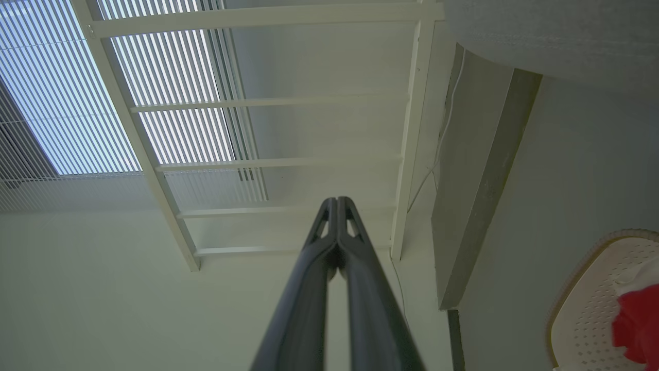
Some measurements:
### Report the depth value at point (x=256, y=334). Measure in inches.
around 38 inches

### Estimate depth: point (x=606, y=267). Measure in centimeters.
around 32 centimeters

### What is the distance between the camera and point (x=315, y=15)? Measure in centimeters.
around 61 centimeters

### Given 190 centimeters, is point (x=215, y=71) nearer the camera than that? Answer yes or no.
yes

